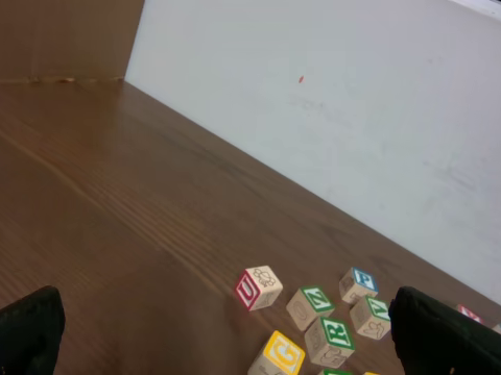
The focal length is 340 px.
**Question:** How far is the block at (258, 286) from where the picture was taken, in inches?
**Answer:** 12.5 in

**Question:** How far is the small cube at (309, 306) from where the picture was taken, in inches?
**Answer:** 12.9 in

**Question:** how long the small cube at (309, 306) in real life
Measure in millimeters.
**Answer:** 40 mm

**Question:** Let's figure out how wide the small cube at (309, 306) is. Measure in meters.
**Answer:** 0.028 m

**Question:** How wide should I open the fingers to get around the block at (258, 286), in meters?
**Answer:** 0.041 m

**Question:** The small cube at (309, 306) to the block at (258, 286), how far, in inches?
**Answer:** 2.2 in

